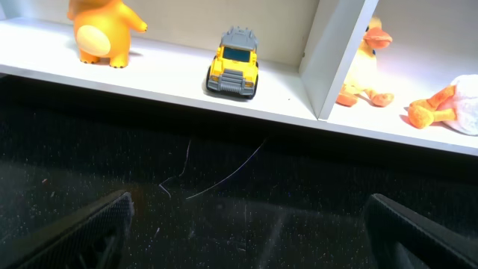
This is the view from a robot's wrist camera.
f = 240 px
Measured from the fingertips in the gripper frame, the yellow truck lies 1.4 centimetres to the left, 1.2 centimetres up and 21.4 centimetres forward.
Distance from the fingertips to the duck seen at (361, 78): 32.4 centimetres.
